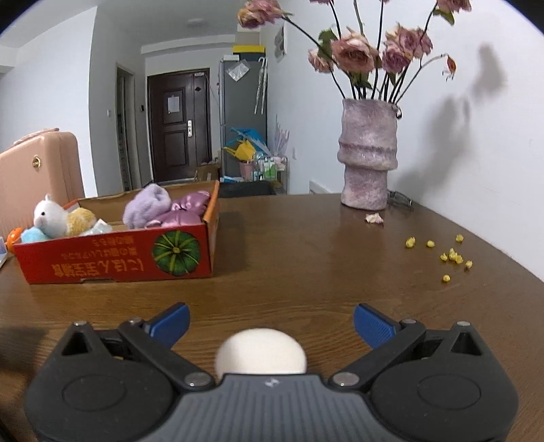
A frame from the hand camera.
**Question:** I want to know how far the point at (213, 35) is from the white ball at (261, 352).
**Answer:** 4.84 m.

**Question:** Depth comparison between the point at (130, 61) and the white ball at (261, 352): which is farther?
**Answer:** The point at (130, 61).

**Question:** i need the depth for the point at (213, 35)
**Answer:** 3.14 m.

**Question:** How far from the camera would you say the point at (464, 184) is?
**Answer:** 0.44 m.

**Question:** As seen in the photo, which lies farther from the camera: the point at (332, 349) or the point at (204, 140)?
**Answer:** The point at (204, 140).

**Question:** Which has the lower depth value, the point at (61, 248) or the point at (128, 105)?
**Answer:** The point at (61, 248).

